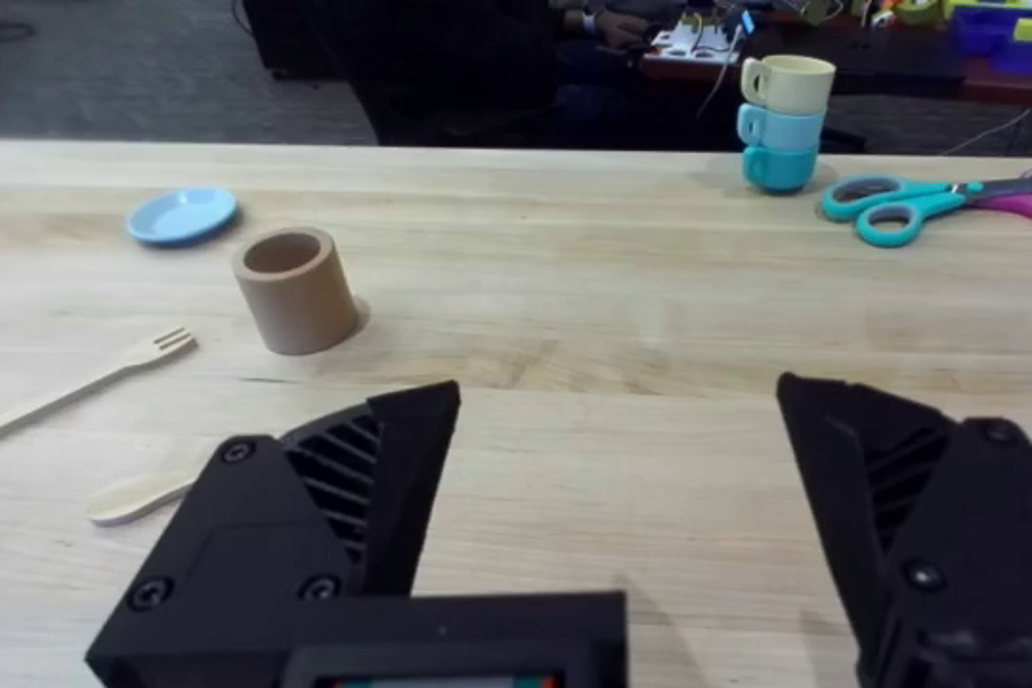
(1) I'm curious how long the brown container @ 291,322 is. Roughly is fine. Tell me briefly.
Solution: The length of the brown container @ 291,322 is about 8 cm.
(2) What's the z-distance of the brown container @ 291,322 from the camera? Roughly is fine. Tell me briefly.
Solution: The camera is separated from the brown container @ 291,322 by 42 cm.
